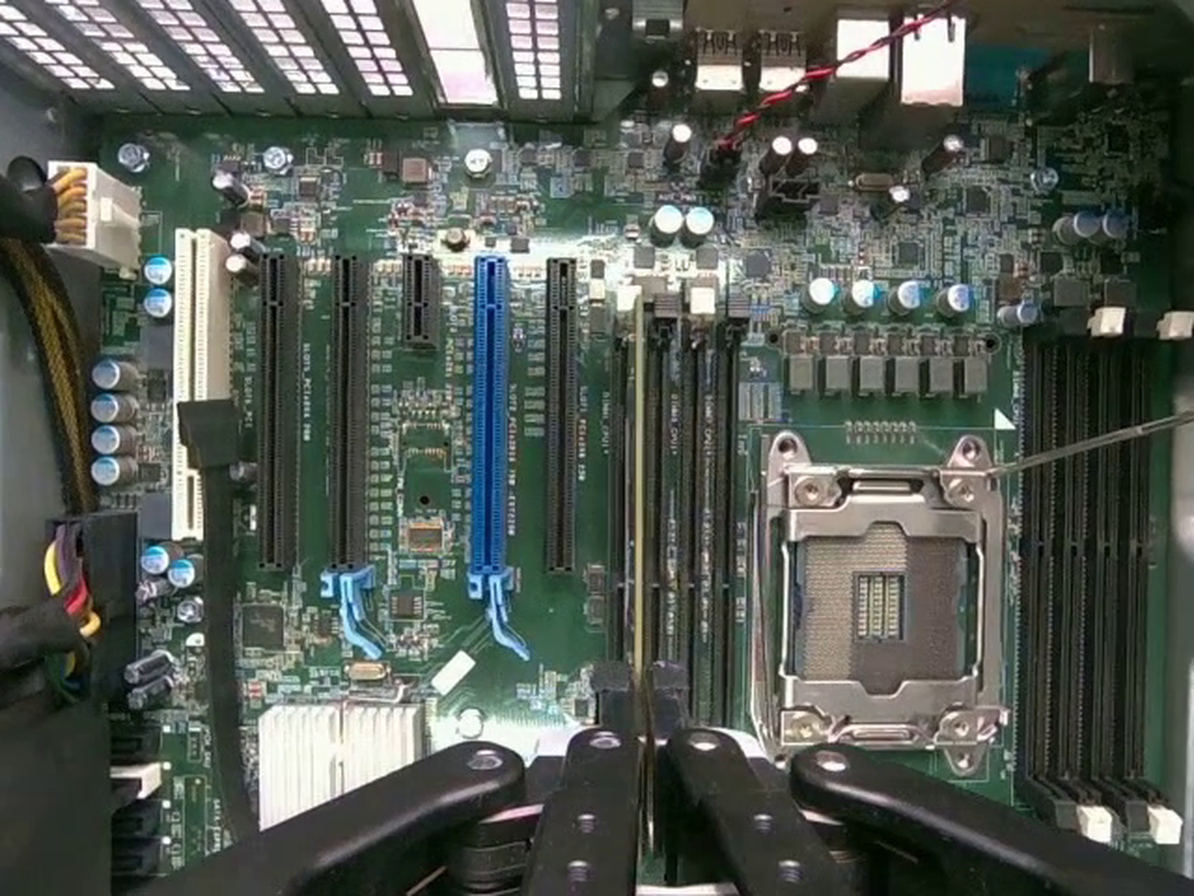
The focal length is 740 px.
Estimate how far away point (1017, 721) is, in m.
0.221
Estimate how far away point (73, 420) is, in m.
0.204
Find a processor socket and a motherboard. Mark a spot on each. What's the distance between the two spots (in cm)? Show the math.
Processor socket: pixel (877, 615), depth ≈ 21.7 cm
Motherboard: pixel (590, 396), depth ≈ 21.6 cm
Gap across the image ≈ 10.7 cm
Depth gap = 21.7 − 21.6 = 0.1 cm
Total distance = √(gap across the image² + depth gap²) = √(10.7² + 0.1²) = 10.7 cm
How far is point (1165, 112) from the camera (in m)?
0.223
